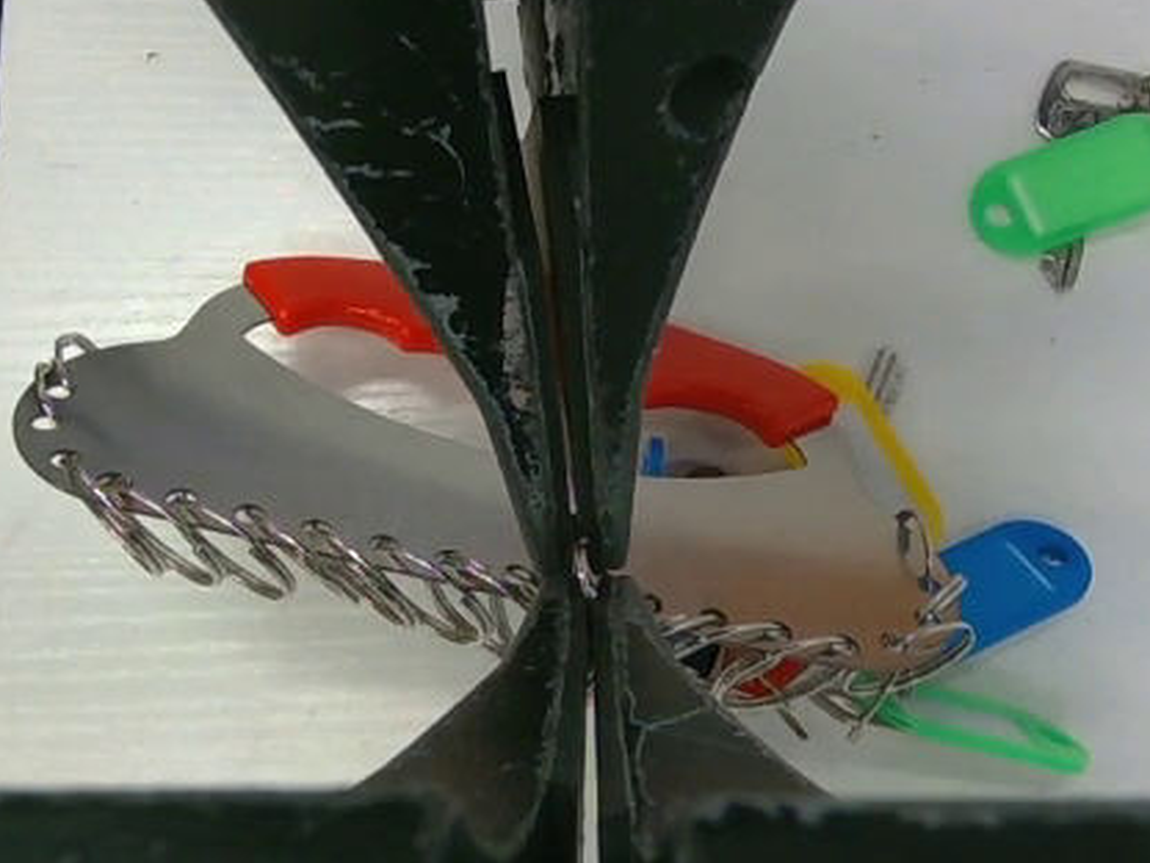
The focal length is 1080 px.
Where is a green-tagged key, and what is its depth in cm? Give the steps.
Position in the image: (1115, 172)
Edge pixels: (1064, 140), (1099, 230)
Size in the image = sqrt((1099 - 1064)^2 + (230 - 140)^2) = 97 px
Actual size: about 2.1 cm
Distance = focal length * actual size / size in the image = 1080 * 2.1 / 97 = 23.4 cm
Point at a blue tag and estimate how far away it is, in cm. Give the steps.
Position in the image: (1029, 573)
Edge pixels: (998, 527), (1039, 624)
Size in the image = sqrt((1039 - 998)^2 + (624 - 527)^2) = 105 px
Actual size: about 2.1 cm
Distance = focal length * actual size / size in the image = 1080 * 2.1 / 105 = 21.6 cm
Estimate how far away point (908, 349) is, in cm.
22.8
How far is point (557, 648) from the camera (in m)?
0.112
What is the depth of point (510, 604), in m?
0.161
